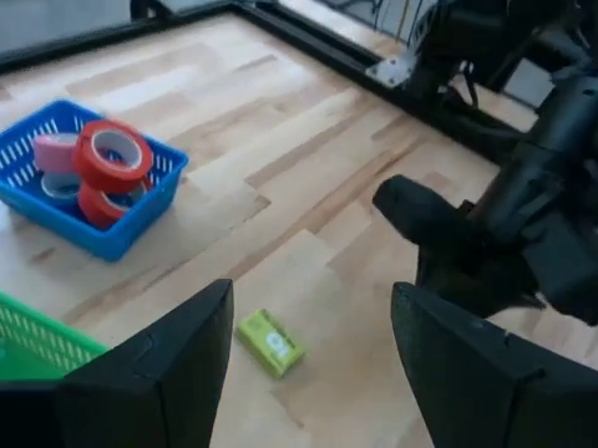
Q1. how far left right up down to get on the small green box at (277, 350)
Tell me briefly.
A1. Just 0.4 inches to the left and 5.3 inches down.

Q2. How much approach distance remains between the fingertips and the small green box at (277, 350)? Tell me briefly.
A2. 6.1 inches.

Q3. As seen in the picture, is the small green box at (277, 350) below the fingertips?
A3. Yes.

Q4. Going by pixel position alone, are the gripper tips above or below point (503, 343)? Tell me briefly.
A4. In the 2D image, the gripper tips are above point (503, 343).

